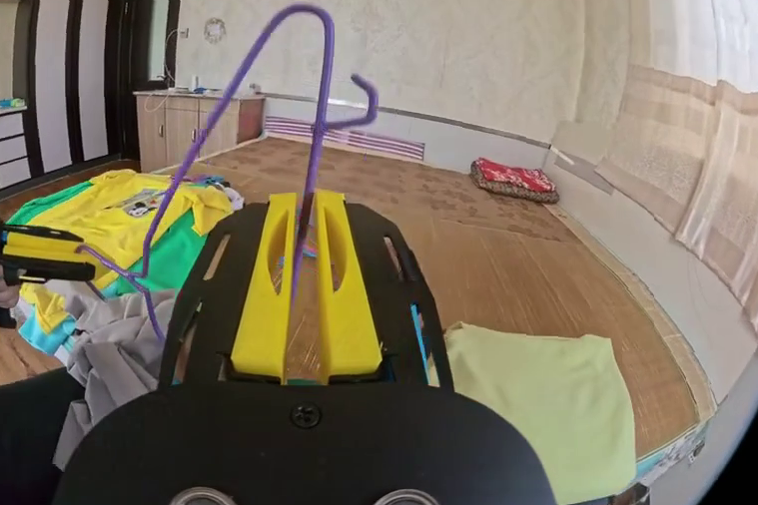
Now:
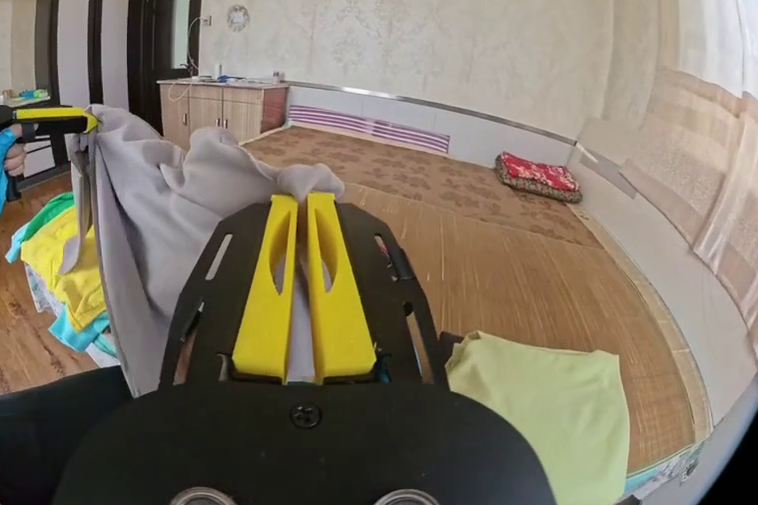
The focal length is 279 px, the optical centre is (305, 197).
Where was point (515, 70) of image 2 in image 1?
[488, 77]
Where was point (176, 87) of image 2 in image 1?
[152, 98]
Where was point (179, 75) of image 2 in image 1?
[156, 86]
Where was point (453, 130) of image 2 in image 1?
[428, 137]
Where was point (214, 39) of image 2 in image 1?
[190, 51]
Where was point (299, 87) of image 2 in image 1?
[274, 98]
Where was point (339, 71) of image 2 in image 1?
[314, 82]
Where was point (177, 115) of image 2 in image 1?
[153, 126]
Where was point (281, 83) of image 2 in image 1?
[257, 94]
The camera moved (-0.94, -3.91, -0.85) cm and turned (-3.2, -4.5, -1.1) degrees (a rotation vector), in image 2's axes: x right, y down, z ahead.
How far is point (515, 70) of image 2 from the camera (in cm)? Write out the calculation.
Same point in image 1: (488, 77)
Lens distortion: too large to triangulate
Depth by eye ~ 162.8 cm
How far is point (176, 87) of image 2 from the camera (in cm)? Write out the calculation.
Same point in image 1: (152, 98)
Lens distortion: too large to triangulate
Depth by eye ~ 233.2 cm
